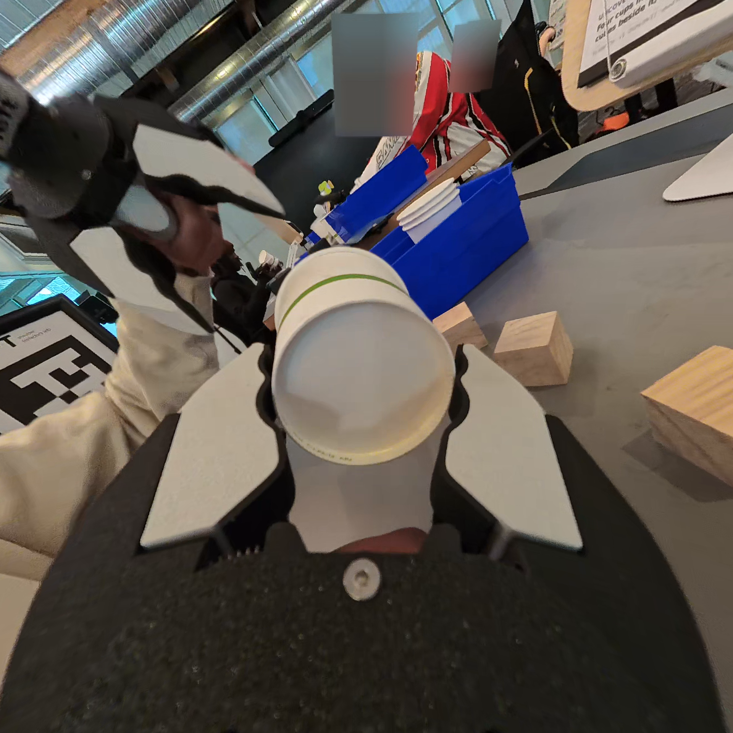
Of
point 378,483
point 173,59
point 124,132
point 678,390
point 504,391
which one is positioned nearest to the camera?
point 504,391

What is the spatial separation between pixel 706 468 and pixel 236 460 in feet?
0.655

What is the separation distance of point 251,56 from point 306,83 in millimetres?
792

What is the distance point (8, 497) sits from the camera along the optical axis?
295mm

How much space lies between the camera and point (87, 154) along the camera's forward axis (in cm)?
17.3

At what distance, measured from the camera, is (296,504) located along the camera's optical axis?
31.0 centimetres

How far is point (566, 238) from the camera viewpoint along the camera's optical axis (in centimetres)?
37.4

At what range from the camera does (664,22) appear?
22.2cm

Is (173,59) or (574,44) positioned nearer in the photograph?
(574,44)

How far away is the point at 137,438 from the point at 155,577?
421mm

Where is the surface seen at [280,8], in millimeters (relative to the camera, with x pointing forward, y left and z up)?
(3567, 994, 4155)

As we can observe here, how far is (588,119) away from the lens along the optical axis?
2.734 m

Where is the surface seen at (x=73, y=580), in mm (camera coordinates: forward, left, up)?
(52, 50, -36)

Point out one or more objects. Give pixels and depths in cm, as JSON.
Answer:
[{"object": "blue bin", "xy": [456, 254], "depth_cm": 39.4}, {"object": "grey table", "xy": [634, 257], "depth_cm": 27.6}]

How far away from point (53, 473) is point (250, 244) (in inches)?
192.62

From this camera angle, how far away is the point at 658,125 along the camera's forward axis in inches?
17.75

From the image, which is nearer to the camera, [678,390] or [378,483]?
[678,390]

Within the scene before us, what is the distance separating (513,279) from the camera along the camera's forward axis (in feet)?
1.244
